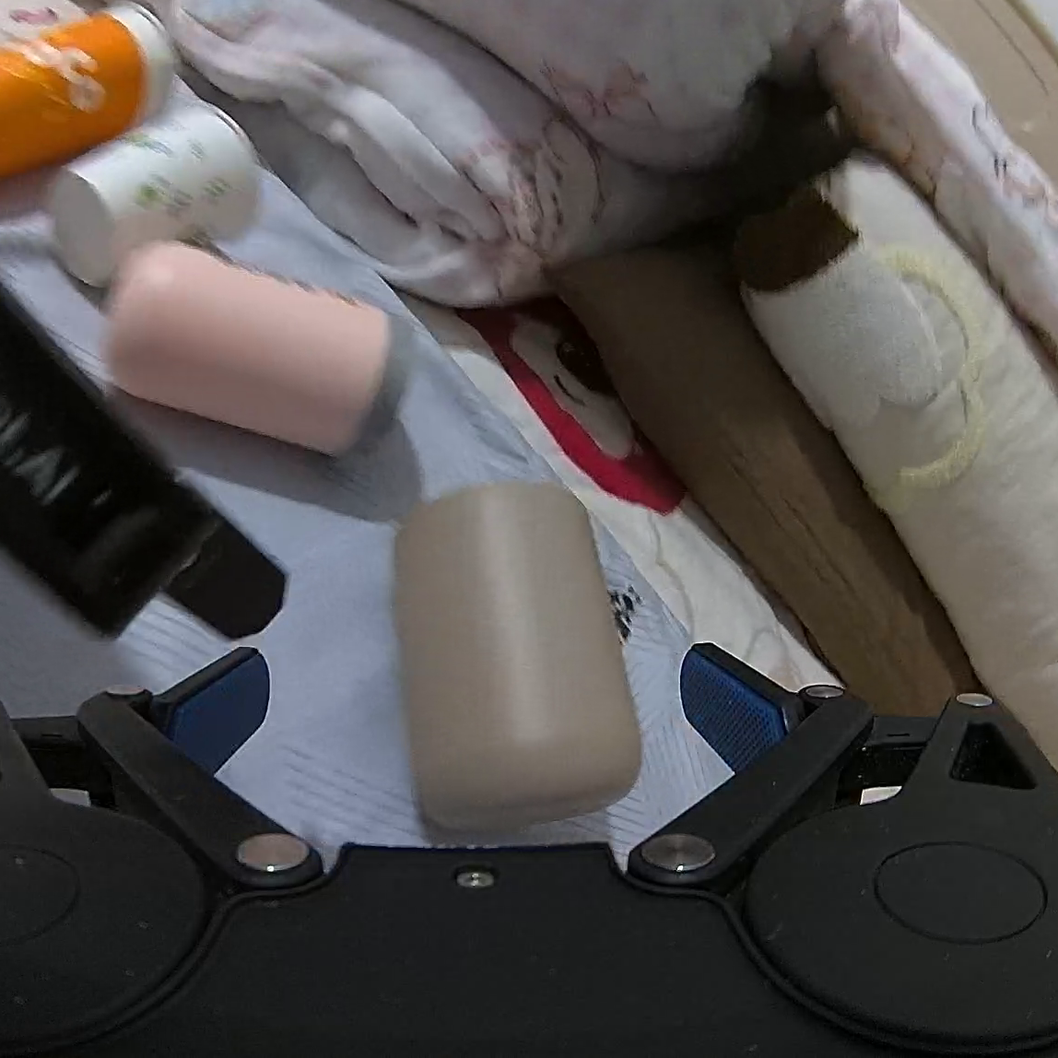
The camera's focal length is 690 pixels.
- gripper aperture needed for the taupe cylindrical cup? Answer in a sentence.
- That'd be about 7.2 cm.
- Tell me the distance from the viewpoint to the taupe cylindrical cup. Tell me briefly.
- Roughly 19.3 cm.
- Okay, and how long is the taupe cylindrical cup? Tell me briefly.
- Looks like 10.9 cm.
